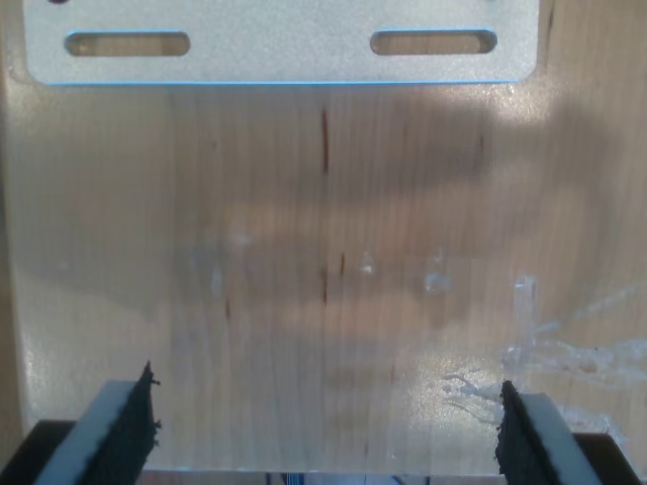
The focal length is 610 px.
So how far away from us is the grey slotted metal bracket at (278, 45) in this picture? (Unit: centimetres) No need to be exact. roughly 15 cm
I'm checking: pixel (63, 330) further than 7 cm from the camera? yes
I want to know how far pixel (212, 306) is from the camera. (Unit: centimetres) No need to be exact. roughly 16 cm
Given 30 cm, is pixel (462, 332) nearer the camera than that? yes
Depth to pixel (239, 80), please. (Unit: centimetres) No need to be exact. roughly 15 cm
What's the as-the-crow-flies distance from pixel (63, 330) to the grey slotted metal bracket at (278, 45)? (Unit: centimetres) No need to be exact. roughly 9 cm
